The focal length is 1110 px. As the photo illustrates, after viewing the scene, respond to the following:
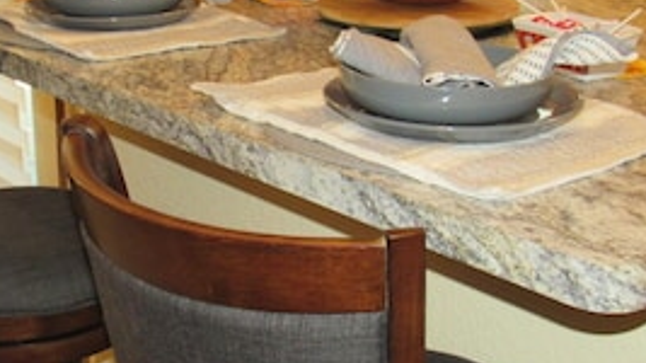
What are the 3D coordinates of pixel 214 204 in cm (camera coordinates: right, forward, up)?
(-19, 188, -4)

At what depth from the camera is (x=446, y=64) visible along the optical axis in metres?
1.13

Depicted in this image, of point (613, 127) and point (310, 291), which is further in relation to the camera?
point (613, 127)

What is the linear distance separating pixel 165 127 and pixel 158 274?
1.42ft

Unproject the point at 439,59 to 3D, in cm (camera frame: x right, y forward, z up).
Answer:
(12, 114, 12)

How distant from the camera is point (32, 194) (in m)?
1.76

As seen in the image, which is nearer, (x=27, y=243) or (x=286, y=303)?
(x=286, y=303)

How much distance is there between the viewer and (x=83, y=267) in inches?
60.3

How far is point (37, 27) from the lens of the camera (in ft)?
5.26

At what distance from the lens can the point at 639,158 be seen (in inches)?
42.1

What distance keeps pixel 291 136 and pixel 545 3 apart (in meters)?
0.92

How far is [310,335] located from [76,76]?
0.73m

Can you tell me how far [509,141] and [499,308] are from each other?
0.43 metres

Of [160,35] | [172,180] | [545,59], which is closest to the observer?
[545,59]

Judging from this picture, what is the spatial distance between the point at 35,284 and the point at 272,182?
0.53 meters

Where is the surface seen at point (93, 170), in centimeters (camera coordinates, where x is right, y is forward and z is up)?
(-20, 97, 1)

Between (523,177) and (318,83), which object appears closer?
(523,177)

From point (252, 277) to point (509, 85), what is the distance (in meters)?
0.42

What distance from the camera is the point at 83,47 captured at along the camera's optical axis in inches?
58.8

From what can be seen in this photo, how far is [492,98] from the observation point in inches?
42.5

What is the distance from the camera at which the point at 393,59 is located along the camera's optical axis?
1.14 m

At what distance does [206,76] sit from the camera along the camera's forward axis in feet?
4.56

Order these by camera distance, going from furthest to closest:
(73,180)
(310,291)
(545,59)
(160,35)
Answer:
(160,35), (545,59), (73,180), (310,291)
